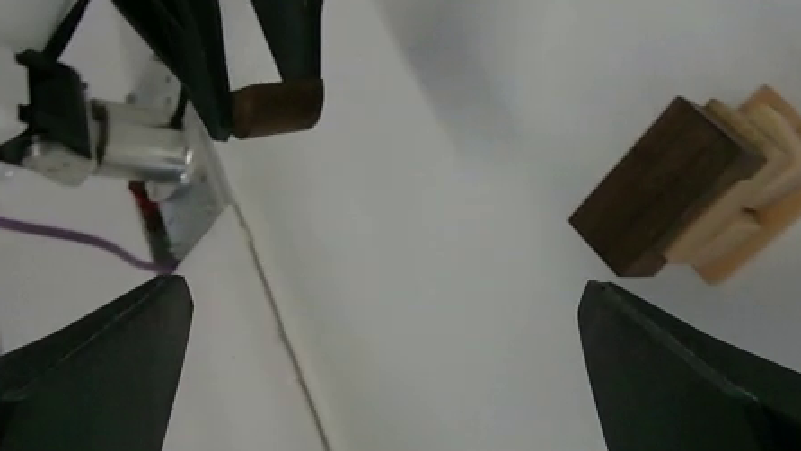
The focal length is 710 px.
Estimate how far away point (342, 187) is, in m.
0.495
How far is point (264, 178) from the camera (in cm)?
55.7
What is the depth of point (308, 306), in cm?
50.9
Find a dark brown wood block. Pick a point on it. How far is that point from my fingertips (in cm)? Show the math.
Where the fingertips would meet: pixel (378, 302), depth ≈ 14.9 cm
Dark brown wood block: pixel (688, 159), depth ≈ 23.1 cm
Forward = object depth - fingertip depth = 23.1 - 14.9 = 8.2 cm
Right of the fingertips ≈ 10.0 cm
Down from the fingertips ≈ -3.5 cm
Total distance = √(forward² + right² + down²) = √(8.2² + 10.0² + (-3.5)²) = 13.4 cm
